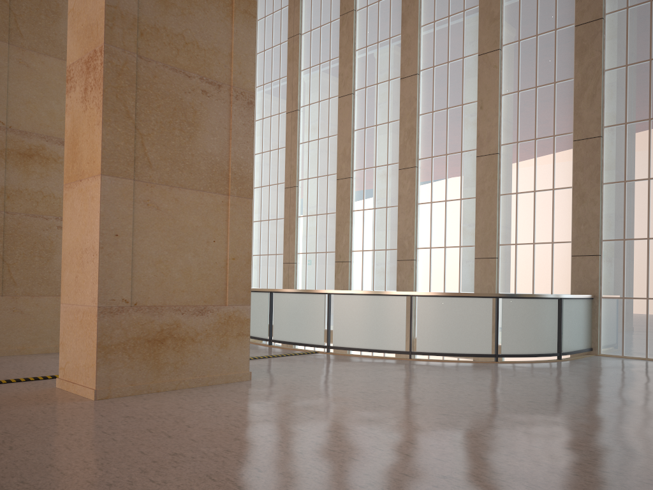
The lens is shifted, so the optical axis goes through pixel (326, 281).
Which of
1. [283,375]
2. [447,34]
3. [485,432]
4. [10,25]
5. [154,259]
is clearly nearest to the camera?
[485,432]

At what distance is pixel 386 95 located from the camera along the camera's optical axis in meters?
22.4

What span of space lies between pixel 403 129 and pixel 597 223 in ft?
26.9

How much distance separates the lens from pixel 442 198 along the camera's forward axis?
20.5 metres

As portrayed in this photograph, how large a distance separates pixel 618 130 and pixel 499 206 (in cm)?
412

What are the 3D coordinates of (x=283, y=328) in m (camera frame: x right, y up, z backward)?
(-1.29, -1.41, -16.95)

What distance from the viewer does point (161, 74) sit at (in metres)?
9.60

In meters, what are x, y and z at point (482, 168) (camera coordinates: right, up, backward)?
(5.32, 3.87, -19.27)

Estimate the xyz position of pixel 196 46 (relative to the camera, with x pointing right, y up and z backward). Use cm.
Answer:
(-233, 420, -1009)

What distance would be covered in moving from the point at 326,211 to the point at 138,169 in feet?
51.1

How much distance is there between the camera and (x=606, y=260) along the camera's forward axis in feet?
54.4

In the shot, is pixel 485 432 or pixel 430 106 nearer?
pixel 485 432

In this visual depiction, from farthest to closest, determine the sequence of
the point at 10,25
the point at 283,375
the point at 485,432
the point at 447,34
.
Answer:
the point at 447,34 > the point at 10,25 > the point at 283,375 > the point at 485,432

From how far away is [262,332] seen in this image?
1782 cm

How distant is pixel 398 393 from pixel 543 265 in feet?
33.0

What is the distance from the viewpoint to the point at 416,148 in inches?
834

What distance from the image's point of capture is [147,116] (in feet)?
30.9

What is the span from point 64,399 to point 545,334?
11.6m

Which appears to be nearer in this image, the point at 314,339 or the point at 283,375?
the point at 283,375

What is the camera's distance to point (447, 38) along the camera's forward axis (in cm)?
2047

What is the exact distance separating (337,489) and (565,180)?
15190mm

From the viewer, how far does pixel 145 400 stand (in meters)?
8.80

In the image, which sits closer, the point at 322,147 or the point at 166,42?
the point at 166,42
